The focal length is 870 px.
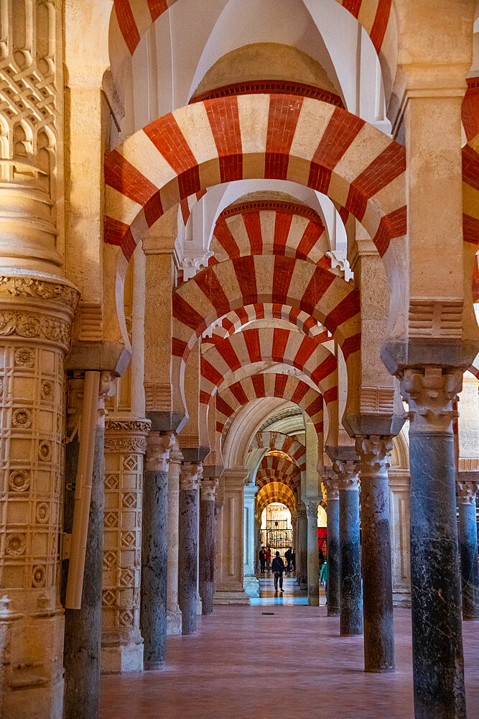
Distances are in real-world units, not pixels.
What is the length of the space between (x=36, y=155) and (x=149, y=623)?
4.95 meters

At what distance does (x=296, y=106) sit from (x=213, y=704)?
446 cm

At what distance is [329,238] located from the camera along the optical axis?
1266 cm

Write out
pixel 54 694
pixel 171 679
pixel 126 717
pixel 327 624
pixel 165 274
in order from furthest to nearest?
pixel 327 624 → pixel 165 274 → pixel 171 679 → pixel 126 717 → pixel 54 694

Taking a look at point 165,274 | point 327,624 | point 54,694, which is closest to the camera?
point 54,694

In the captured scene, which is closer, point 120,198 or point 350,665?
point 120,198

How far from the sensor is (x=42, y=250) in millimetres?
5371

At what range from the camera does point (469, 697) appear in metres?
6.73

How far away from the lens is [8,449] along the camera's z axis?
16.5 feet

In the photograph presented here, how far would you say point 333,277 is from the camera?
32.8 ft

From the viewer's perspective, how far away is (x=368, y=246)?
9023mm

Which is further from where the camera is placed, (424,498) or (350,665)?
(350,665)

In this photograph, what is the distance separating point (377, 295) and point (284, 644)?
453 cm

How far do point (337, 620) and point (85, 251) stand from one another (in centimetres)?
1020

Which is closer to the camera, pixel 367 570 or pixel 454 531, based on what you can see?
pixel 454 531

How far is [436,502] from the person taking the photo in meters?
5.62

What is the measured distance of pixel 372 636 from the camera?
324 inches

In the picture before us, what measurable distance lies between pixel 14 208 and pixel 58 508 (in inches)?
73.5

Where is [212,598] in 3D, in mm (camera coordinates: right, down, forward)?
(-501, 4380, 15961)

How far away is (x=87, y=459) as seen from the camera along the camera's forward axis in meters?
5.55

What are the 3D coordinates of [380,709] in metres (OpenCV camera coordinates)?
(1.02, 2.54, 6.33)

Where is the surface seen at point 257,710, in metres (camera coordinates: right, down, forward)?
(0.13, 2.57, 6.36)

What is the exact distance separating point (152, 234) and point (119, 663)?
4.44m
